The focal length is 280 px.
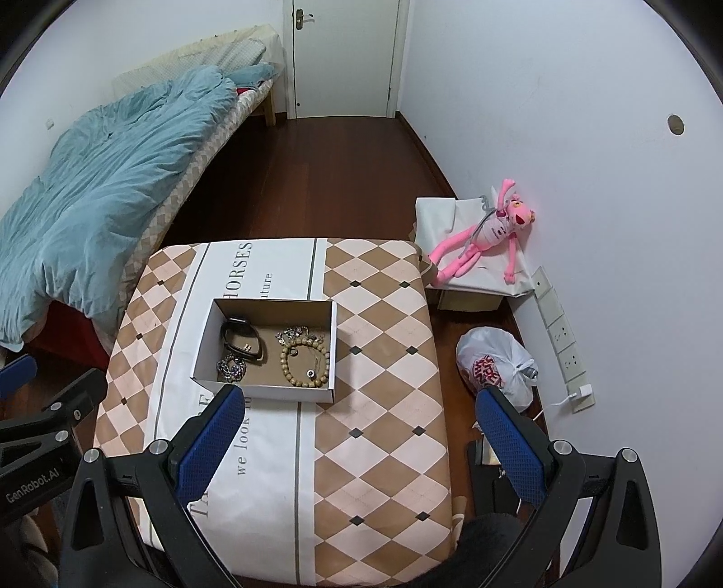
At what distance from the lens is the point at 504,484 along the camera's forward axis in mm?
614

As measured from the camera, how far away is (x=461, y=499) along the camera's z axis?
0.358 metres

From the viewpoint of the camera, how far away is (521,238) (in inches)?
30.98

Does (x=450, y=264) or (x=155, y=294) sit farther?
(x=450, y=264)

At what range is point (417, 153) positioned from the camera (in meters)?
1.658

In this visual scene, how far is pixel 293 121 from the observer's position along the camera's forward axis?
1.908 metres

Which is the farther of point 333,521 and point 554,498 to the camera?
point 333,521

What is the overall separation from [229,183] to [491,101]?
4.564 ft

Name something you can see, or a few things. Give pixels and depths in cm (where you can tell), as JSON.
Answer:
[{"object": "black band", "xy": [242, 342]}, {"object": "white plastic bag", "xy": [497, 362], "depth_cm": 68.1}, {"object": "checkered cloth", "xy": [389, 362], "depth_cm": 39.3}, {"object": "pink plush toy", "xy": [488, 235], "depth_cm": 80.5}, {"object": "wooden bead bracelet", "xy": [304, 362]}, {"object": "blue duvet", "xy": [91, 190]}]

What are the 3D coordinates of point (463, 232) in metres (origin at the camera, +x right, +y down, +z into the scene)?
(0.355, -0.258, 0.882)

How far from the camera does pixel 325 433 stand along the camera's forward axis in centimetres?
33.4

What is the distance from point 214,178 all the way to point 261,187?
0.386 meters

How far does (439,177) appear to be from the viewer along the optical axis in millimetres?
1382

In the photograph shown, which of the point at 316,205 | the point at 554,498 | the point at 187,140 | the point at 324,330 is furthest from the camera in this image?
the point at 316,205

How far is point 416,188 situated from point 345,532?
59.53 inches

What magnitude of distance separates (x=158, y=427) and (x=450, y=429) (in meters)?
0.744

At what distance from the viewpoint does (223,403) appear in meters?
0.091

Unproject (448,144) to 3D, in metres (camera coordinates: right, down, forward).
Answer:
(0.464, -0.855, 1.223)
